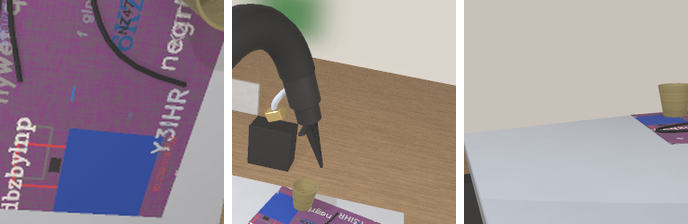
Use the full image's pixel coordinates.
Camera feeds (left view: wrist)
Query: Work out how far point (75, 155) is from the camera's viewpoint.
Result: 47.9 cm.
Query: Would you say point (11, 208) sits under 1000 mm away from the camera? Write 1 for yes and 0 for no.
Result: 1
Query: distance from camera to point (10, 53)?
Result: 40.7 cm.
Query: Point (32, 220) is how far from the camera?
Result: 50.2 cm.
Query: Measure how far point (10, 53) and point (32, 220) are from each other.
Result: 22.6 cm.
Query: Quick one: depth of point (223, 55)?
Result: 48.0 cm.
